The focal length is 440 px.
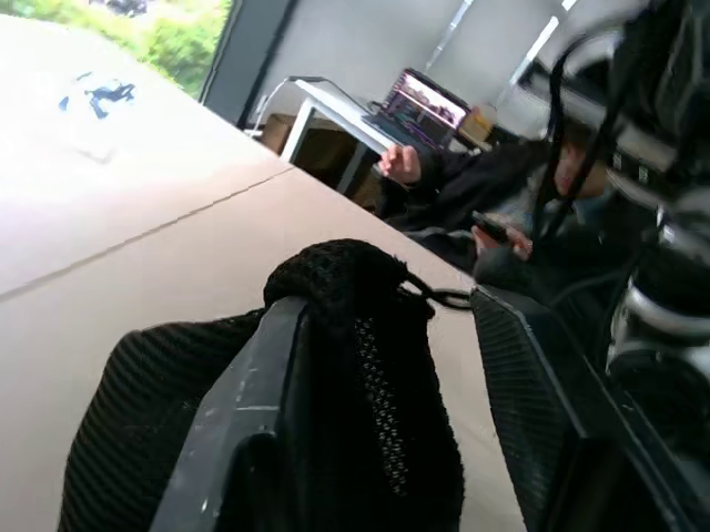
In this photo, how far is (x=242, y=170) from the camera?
568mm

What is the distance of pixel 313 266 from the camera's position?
0.099 m

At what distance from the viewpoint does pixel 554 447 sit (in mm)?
61

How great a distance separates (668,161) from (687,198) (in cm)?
2.9

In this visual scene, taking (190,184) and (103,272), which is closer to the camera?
(103,272)

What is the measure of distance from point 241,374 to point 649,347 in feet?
1.077

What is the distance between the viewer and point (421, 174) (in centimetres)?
111.6

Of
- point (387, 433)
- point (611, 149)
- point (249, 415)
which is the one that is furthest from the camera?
point (611, 149)

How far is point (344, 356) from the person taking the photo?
9.0 centimetres

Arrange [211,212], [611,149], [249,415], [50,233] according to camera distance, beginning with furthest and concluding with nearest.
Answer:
[211,212], [50,233], [611,149], [249,415]

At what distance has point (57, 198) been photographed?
336 millimetres

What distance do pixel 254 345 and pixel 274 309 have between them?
1.0 centimetres

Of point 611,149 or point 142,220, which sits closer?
point 611,149

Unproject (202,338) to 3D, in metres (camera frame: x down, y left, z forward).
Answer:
(0.015, 0.032, 0.092)

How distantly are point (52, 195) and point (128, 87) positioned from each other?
0.969ft

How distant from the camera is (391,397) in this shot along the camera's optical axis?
114mm

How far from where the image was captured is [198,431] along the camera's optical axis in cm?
6.1

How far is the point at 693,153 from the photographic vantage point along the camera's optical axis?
14.1 cm

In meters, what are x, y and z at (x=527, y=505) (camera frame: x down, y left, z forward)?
(0.038, -0.027, 0.069)

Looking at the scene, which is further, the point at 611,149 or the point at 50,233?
the point at 50,233

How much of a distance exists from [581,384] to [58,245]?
0.338 metres

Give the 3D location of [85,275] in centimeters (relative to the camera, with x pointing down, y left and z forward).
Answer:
(0.5, 18.2, 29.4)

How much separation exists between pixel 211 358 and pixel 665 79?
0.154 metres
